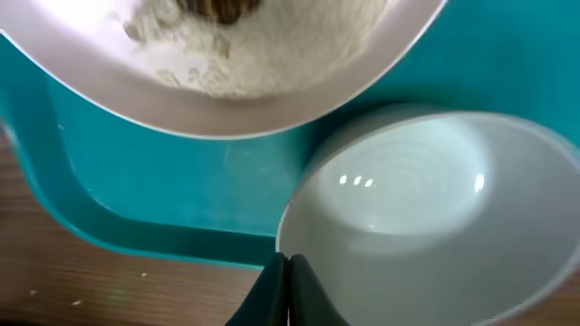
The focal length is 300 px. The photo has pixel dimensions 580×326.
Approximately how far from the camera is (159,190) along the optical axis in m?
0.173

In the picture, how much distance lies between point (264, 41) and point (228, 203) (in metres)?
0.095

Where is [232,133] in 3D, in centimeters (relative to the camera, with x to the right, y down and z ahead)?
(-2.4, -1.2, 13.0)

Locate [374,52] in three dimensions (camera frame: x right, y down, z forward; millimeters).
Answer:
(35, -43, 117)

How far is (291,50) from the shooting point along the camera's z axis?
0.122 metres

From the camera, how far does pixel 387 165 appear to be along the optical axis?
0.148 metres

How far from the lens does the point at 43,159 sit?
0.156 m

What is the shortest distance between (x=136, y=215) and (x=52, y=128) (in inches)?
2.60

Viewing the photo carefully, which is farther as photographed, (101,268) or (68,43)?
(101,268)

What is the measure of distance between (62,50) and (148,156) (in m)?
0.062

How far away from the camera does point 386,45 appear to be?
114mm

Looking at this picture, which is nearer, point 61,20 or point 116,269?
point 61,20

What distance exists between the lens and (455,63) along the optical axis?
13.0 centimetres

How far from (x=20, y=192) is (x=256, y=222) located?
0.150 m

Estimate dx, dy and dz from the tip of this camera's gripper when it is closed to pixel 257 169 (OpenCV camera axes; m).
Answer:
(-0.016, -0.030, 0.067)

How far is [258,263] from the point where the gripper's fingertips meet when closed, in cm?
8.9

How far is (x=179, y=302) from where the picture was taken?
0.744 ft

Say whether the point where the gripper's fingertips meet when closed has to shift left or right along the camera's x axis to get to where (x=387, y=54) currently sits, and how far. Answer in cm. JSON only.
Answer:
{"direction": "right", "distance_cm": 3.9}

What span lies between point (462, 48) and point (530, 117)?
0.051 meters

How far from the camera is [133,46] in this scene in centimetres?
12.5

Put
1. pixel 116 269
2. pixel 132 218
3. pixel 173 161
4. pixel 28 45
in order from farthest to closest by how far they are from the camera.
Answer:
1. pixel 116 269
2. pixel 132 218
3. pixel 173 161
4. pixel 28 45

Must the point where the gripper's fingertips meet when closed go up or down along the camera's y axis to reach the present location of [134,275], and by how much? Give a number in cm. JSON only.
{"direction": "down", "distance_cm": 4.9}

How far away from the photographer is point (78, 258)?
209mm

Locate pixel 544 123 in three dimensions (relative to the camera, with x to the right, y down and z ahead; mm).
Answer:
(125, -19, 141)

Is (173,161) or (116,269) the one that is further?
(116,269)

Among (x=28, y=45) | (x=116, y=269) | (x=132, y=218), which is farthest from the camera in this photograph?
(x=116, y=269)

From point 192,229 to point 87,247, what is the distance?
0.084 m
